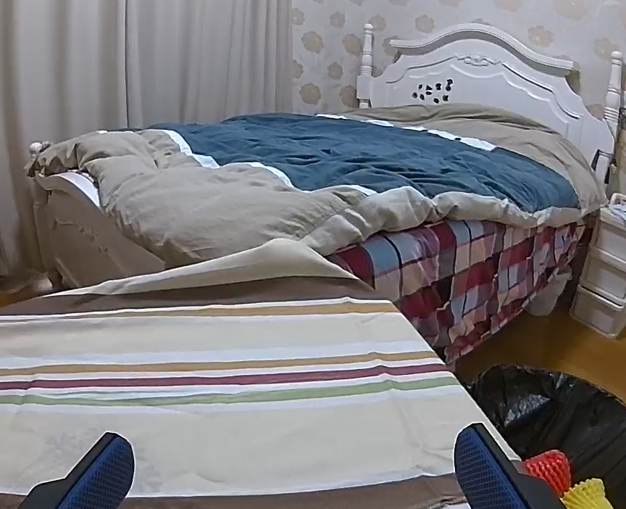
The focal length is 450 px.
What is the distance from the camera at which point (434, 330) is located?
0.879 meters

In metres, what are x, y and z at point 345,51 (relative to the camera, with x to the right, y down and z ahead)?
(0.218, -1.317, 2.669)

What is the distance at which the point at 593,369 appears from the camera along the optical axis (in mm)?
1424

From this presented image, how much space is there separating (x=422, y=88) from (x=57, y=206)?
2005 millimetres

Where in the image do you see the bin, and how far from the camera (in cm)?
(598, 430), 43.8 cm

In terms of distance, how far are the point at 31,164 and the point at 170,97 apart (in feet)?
2.912

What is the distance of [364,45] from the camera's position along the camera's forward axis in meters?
2.611

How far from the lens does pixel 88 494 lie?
7.8 cm

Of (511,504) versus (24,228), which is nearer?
(511,504)

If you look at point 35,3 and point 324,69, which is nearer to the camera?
point 35,3

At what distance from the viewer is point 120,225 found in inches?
28.26

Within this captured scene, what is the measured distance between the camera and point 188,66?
2.093 metres

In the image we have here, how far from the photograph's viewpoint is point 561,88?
183.8 cm

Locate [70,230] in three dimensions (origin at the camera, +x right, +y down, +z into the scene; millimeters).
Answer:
(-769, -95, 1275)

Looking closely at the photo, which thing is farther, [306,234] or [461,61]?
[461,61]

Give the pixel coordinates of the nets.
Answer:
(586, 494)

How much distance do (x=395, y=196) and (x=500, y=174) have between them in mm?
662

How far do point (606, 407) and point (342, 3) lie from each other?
278.1 centimetres

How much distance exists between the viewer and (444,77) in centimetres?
229.4

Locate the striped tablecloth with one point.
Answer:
(140,408)
